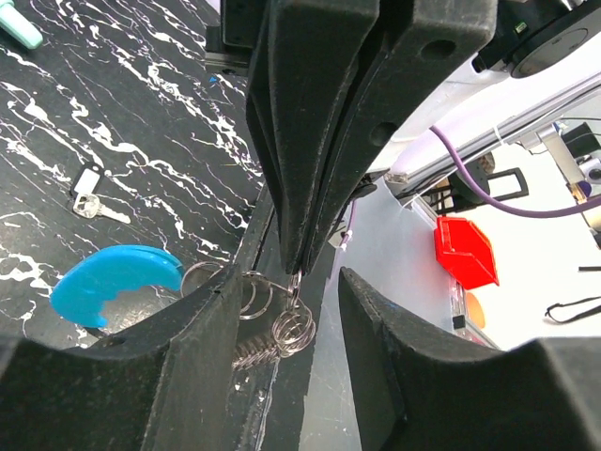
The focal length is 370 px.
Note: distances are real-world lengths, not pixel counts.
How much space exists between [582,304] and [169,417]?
8.402 feet

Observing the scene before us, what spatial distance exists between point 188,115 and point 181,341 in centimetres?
47.7

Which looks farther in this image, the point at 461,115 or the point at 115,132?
the point at 461,115

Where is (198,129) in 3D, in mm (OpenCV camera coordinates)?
(-130, -136, 502)

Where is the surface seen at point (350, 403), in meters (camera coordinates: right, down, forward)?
(0.076, 0.233, 0.487)

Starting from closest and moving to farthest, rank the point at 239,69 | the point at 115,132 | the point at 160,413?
the point at 160,413, the point at 239,69, the point at 115,132

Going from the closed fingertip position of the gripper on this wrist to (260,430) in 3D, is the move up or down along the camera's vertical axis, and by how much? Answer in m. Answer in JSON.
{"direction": "down", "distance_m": 0.193}

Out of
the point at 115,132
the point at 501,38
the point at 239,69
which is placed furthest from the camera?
the point at 115,132

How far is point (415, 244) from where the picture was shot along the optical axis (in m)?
0.834

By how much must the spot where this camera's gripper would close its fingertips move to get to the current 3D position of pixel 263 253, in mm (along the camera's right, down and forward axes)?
(-39, 15, 346)

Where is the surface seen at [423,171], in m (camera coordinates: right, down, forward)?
(0.297, -0.131, 0.842)

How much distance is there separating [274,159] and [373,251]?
0.576 meters

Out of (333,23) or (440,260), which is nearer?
(333,23)

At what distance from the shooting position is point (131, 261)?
0.164 m

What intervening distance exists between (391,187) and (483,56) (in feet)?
1.796

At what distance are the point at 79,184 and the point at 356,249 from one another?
44.6 cm

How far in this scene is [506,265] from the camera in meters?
2.278

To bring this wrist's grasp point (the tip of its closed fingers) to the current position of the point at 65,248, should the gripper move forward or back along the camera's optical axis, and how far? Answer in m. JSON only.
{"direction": "forward", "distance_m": 0.174}

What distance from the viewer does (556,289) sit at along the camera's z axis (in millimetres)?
2102

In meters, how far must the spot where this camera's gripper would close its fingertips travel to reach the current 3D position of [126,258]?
0.074

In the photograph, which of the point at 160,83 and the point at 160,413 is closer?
the point at 160,413

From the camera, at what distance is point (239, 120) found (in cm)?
57.3

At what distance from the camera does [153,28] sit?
522 mm

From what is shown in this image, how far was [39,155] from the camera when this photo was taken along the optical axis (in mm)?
340

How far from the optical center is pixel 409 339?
0.074 m

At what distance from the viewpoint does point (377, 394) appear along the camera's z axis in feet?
0.271

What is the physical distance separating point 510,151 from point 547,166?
220 mm
